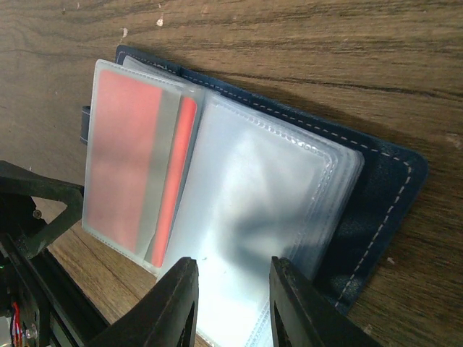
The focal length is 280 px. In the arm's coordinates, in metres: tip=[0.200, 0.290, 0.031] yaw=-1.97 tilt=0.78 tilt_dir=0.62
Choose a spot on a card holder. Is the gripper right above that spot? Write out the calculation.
Card holder: pixel (394, 173)
Spot straight below the gripper: (248, 268)
Gap right in the picture ≈ 0.044 m
Gap up in the picture ≈ 0.036 m
Picture right, in the arm's axes = (cos(yaw), sin(yaw)) = (cos(-1.97), sin(-1.97)) = (-0.389, -0.921)
Picture up, in the arm's axes = (-sin(yaw), cos(yaw)) = (0.921, -0.389)
Move = gap right × picture right + gap up × picture up = 0.044 × (-0.389, -0.921) + 0.036 × (0.921, -0.389) = (0.016, -0.055) m
New position = tip + move = (0.200, 0.290) + (0.016, -0.055) = (0.216, 0.235) m
Distance to move = √(0.016² + (-0.055)²) = 0.057 m
Lined up (within 0.02 m)? 0.057 ≥ 0.02, so no
